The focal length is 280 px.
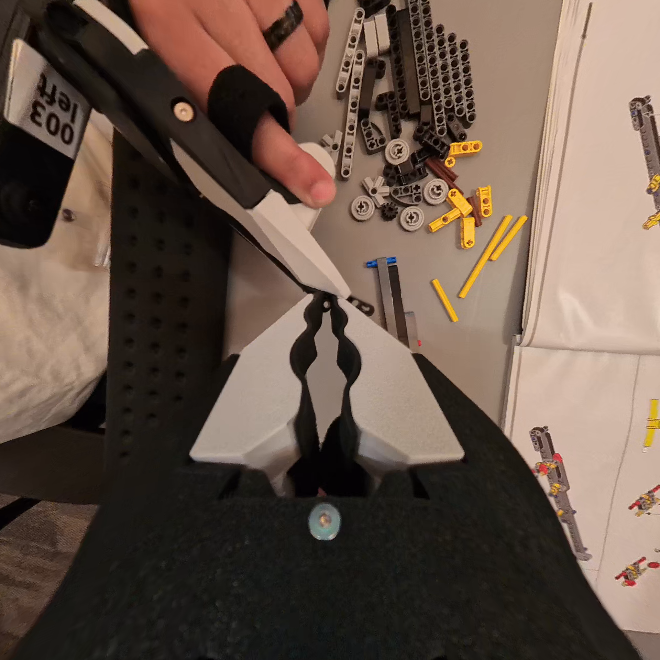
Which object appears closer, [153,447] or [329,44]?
[153,447]

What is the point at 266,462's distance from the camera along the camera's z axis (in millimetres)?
65

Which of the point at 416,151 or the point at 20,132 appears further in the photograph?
the point at 416,151

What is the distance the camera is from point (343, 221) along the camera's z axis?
229mm

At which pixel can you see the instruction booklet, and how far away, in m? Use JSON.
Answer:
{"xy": [600, 214], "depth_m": 0.207}

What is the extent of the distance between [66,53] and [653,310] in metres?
0.362

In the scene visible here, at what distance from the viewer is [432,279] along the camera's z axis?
0.230 m

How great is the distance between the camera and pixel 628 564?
0.247 metres

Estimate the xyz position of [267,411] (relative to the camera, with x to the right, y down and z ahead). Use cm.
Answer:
(-1.7, 2.2, 7.5)

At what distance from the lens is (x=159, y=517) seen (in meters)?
0.054

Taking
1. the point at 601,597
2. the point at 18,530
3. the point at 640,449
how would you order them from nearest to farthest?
1. the point at 640,449
2. the point at 601,597
3. the point at 18,530

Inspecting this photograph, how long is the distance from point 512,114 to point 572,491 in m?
0.313

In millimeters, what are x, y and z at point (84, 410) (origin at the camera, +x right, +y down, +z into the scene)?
(-275, 91, 311)

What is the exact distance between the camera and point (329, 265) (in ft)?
0.456

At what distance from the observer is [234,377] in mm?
86

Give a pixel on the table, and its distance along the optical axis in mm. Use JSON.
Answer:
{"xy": [507, 71], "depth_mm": 204}

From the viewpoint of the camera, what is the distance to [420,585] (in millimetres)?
42

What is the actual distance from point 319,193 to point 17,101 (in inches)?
4.83

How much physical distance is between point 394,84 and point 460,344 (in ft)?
0.682
